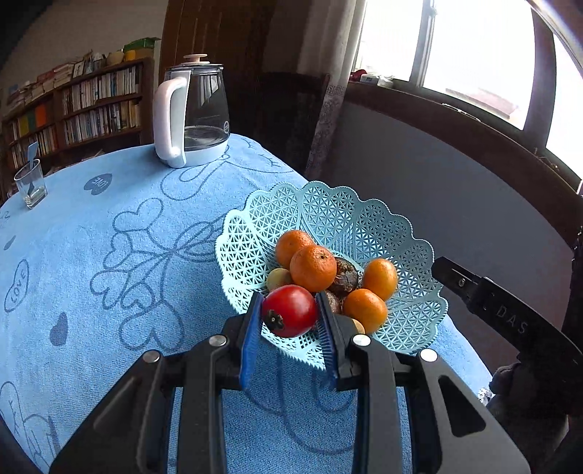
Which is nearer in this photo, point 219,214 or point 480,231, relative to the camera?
point 219,214

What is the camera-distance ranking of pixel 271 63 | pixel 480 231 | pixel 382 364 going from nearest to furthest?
pixel 382 364 → pixel 480 231 → pixel 271 63

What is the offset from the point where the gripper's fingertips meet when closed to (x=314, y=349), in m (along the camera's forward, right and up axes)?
(0.022, 0.019, -0.046)

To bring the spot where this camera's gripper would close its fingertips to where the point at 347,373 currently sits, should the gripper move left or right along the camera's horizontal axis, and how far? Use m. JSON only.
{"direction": "right", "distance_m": 0.020}

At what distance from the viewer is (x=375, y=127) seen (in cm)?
77.1

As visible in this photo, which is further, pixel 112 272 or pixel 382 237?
pixel 382 237

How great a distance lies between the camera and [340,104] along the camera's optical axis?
0.893 metres

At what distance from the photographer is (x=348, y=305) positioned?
177 millimetres

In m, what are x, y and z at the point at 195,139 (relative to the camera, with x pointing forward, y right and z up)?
(0.339, -0.163, 0.177)

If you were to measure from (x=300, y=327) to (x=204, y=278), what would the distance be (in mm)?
129

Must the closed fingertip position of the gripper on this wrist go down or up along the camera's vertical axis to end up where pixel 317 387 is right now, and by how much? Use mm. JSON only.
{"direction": "down", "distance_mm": 76}

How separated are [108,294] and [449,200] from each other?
2.572 feet

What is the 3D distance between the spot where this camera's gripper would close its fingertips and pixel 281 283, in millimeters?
57

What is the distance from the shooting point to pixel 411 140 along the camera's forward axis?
2.084ft

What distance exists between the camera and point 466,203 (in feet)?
1.606

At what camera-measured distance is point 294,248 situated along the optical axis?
208 millimetres

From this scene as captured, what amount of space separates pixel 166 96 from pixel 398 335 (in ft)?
1.269

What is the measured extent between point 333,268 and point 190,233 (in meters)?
0.162

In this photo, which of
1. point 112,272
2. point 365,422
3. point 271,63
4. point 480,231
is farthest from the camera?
point 271,63

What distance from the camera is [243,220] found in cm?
21.0

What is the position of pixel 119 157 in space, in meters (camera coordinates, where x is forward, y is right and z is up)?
(0.351, -0.361, 0.176)

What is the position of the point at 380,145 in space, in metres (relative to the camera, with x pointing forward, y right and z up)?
(0.771, 0.361, 0.374)

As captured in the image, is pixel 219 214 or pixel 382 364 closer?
pixel 382 364

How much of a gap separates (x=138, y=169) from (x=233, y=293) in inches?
13.38

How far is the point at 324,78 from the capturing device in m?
0.803

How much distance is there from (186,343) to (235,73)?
6.054 ft

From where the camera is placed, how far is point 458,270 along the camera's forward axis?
125 mm
